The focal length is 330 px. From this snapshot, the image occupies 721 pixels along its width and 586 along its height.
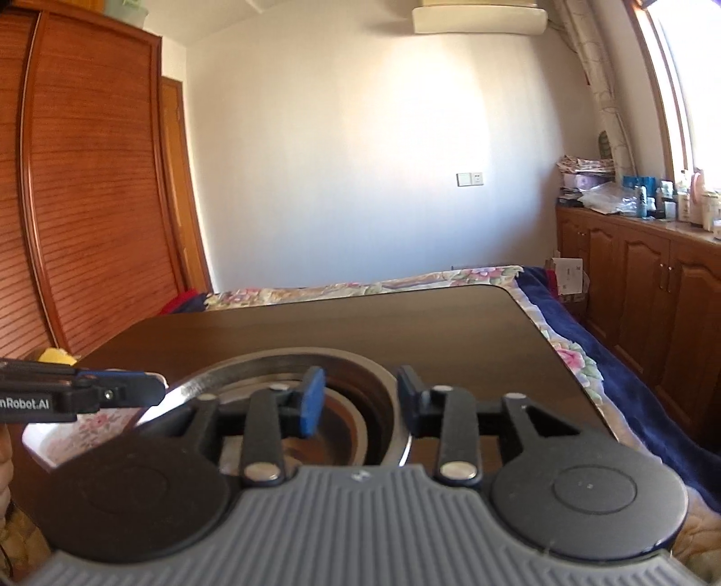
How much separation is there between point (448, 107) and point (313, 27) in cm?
108.7

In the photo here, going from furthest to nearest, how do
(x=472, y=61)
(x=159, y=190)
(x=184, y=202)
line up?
(x=184, y=202) → (x=472, y=61) → (x=159, y=190)

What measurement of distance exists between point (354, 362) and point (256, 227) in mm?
2201

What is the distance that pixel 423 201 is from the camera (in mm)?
1967

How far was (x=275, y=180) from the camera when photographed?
2042 millimetres

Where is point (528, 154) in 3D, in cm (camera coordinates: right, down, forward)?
(103.6, -88.9, 177.1)

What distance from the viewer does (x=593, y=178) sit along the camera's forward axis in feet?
4.85

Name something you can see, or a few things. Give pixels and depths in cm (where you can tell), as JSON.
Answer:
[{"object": "slatted wooden wardrobe", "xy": [90, 203], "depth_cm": 80.0}, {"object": "small bowl", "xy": [342, 432]}, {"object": "larger bowl", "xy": [280, 355], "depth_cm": 16.2}]

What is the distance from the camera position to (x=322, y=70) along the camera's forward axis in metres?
1.77

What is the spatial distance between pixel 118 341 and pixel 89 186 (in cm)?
76.8

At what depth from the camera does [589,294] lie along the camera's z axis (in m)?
1.51

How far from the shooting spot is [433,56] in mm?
1659

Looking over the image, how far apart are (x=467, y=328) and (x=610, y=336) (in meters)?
1.47

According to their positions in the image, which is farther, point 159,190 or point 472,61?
point 472,61

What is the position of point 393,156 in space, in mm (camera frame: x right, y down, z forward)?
(178, -852, 1909)

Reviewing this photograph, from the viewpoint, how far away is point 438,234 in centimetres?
201.5

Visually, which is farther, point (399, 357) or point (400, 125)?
point (400, 125)

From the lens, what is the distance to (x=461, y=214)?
195.9 cm
